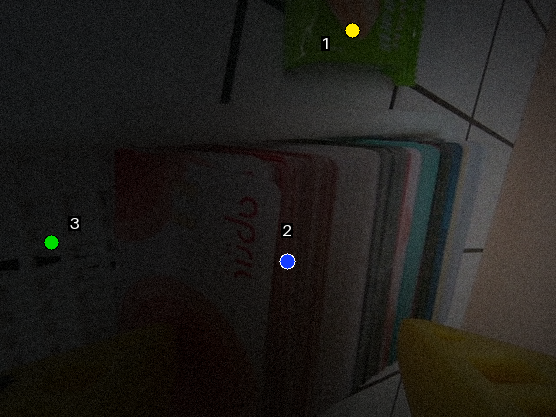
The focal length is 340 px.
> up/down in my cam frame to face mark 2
Up.
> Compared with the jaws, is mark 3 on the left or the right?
Left.
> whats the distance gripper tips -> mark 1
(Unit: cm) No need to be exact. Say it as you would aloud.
Twelve centimetres.
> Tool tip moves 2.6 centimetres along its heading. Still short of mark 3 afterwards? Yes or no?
No.
